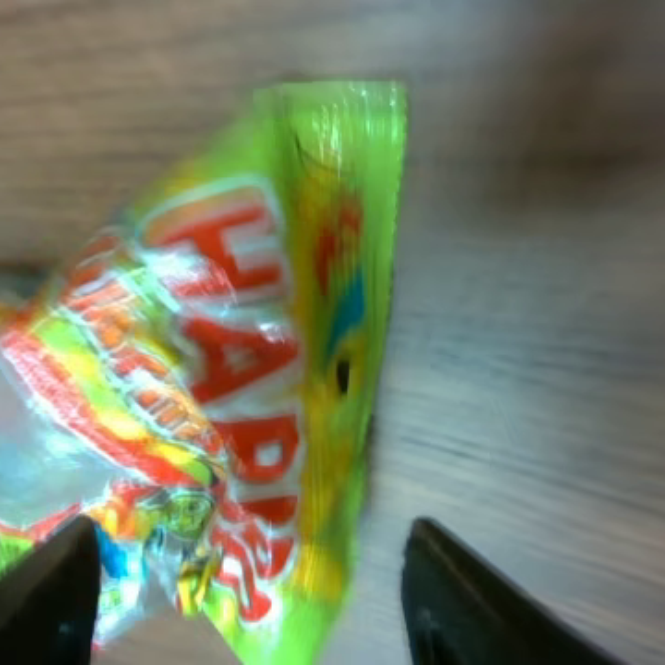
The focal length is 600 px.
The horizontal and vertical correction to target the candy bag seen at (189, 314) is 1.1 centimetres left and 2.7 centimetres up.
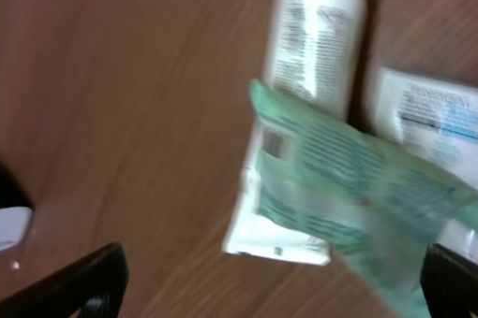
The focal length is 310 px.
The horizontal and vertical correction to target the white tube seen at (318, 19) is 2.4 centimetres right and 6.7 centimetres up.
